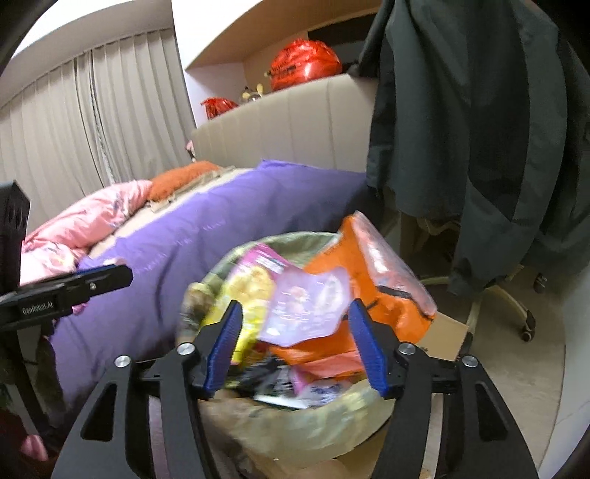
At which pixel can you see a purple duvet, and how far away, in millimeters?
(206, 236), 479 millimeters

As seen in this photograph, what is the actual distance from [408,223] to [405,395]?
92.5cm

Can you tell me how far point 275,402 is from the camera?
0.573ft

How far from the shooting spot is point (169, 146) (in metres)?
1.94

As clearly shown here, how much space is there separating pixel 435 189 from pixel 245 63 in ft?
6.56

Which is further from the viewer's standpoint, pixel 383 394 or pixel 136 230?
pixel 136 230

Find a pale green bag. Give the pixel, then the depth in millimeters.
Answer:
(295, 427), 102 millimeters

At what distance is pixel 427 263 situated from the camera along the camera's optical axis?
3.038 feet

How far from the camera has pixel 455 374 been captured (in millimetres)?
60

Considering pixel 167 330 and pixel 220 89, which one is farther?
pixel 220 89

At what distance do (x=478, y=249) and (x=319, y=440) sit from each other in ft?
1.26

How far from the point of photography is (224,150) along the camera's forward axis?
120.6 centimetres

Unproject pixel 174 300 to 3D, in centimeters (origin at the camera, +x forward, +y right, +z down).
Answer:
(31.6, -19.0, 8.4)

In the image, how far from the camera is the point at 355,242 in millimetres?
177

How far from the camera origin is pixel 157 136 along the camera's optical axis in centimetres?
180.9

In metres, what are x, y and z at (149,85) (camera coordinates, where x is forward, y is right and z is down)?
(1.514, -1.501, -1.656)

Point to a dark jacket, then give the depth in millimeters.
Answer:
(471, 122), 248 millimeters

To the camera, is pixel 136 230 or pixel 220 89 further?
pixel 220 89

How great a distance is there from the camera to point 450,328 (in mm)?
365

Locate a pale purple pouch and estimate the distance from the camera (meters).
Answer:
(307, 302), 0.194 meters

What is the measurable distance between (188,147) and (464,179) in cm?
243.5

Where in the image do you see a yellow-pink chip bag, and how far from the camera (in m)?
(254, 287), 0.228 m

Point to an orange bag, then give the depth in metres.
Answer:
(364, 273), 0.162 metres
